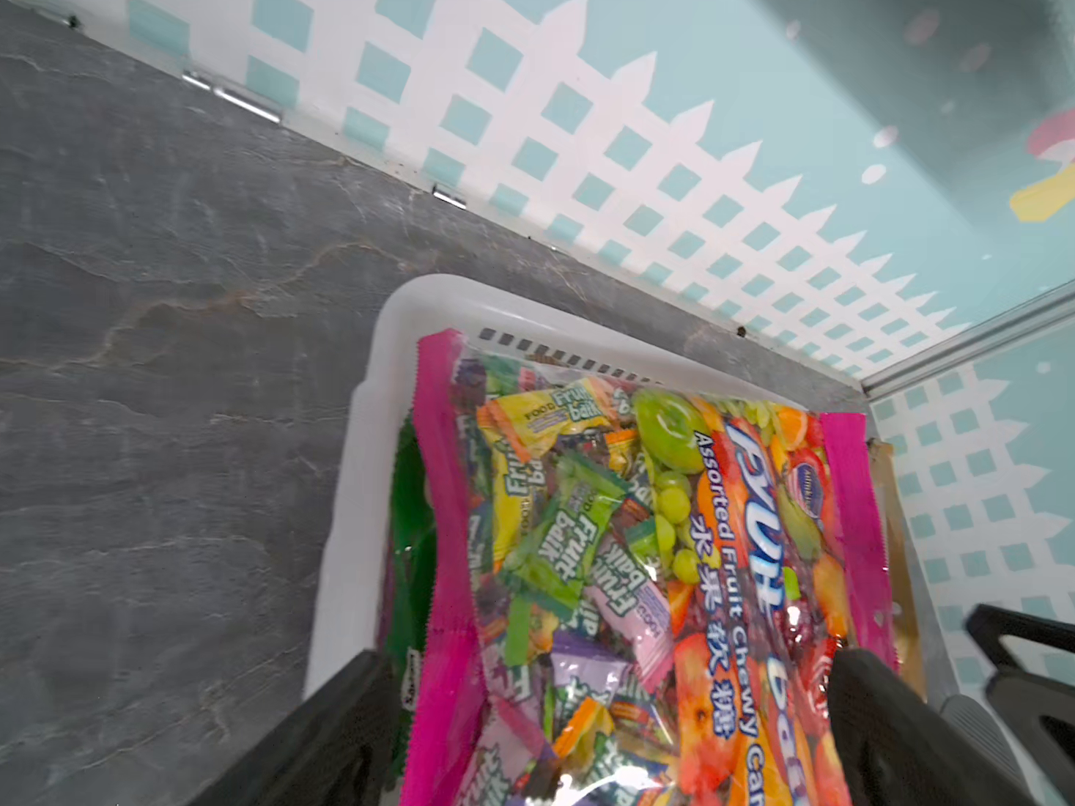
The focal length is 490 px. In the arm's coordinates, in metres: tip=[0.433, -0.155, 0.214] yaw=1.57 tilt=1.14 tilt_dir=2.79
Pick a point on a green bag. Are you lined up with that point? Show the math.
Green bag: pixel (412, 511)
Where the gripper would land if lowered vertically: (439, 702)
Gap right in the picture: about -0.015 m
Gap up in the picture: about 0.061 m
Picture right, in the arm's axes = (cos(yaw), sin(yaw)) = (cos(1.57), sin(1.57)) = (0.001, 1.000)
Picture up, in the arm's axes = (-sin(yaw), cos(yaw)) = (-1.000, 0.001)
Move = gap right * picture right + gap up * picture up = -0.015 * (0.001, 1.000) + 0.061 * (-1.000, 0.001) = (-0.061, -0.015) m
Goal = tip + move = (0.433, -0.155) + (-0.061, -0.015) = (0.372, -0.170) m
Length of the move = sqrt((-0.061)^2 + (-0.015)^2) = 0.063 m
Lined up (within 0.02 m)? 0.063 >= 0.02, so no
